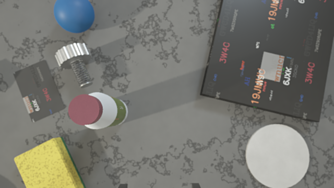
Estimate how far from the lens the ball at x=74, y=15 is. 0.310 m
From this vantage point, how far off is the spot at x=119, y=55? 0.358 m
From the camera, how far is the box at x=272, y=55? 0.341 m
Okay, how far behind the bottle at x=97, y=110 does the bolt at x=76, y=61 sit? 0.107 m
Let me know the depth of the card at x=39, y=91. 0.350 m
